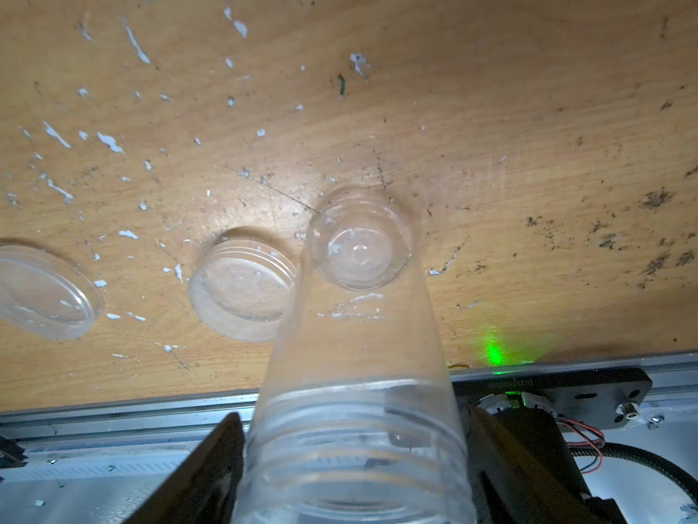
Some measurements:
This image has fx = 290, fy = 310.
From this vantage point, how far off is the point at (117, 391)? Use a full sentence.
The camera is separated from the point at (117, 391) by 0.265 meters.
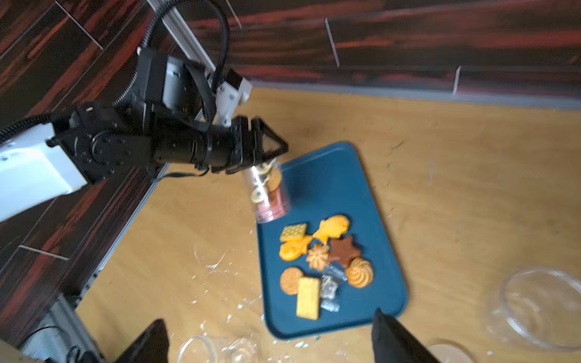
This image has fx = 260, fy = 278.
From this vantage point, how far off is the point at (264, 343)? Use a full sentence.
The camera is separated from the point at (264, 343) by 0.414 meters.
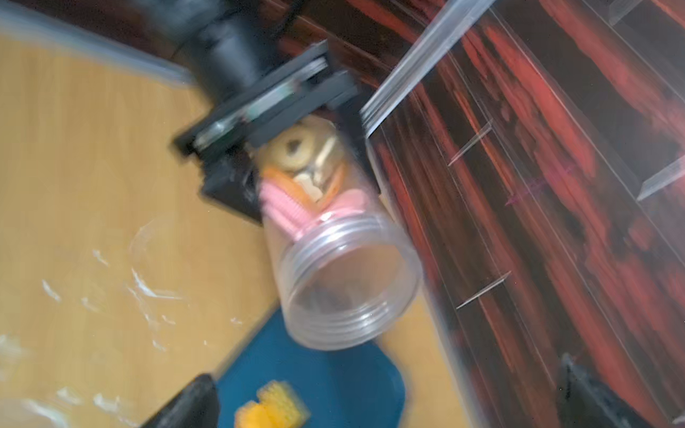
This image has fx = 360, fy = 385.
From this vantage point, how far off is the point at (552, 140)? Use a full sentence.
The camera is separated from the point at (552, 140) by 0.522 meters.
